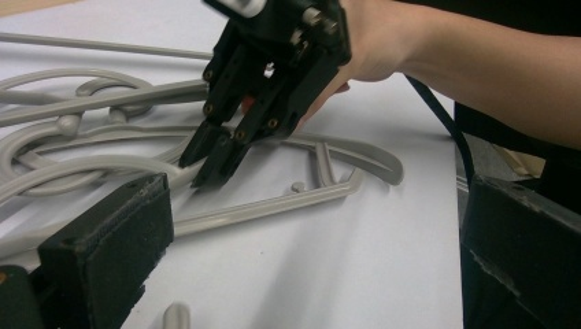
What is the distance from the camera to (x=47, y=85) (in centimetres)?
26.3

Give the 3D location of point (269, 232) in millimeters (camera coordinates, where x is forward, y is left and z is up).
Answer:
(202, 15, -46)

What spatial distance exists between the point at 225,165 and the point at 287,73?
69 millimetres

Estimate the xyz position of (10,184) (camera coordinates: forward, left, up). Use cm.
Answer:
(17.5, 16.6, -1.2)

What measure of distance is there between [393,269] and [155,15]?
0.437 metres

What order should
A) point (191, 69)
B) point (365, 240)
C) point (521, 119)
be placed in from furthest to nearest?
point (191, 69) > point (521, 119) > point (365, 240)

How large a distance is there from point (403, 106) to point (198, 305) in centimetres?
31.7

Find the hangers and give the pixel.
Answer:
[88,129]

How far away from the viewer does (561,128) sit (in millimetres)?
263

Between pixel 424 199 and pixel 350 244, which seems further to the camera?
pixel 424 199

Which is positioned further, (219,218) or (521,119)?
(521,119)

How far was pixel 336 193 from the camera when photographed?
22.0 centimetres

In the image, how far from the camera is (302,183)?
0.718 ft

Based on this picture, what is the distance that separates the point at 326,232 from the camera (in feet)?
0.694

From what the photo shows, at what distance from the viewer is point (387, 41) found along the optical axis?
20.7 cm

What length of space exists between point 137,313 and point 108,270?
11.3 cm

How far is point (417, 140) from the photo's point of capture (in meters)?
0.319

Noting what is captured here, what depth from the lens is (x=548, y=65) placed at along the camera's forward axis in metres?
0.237
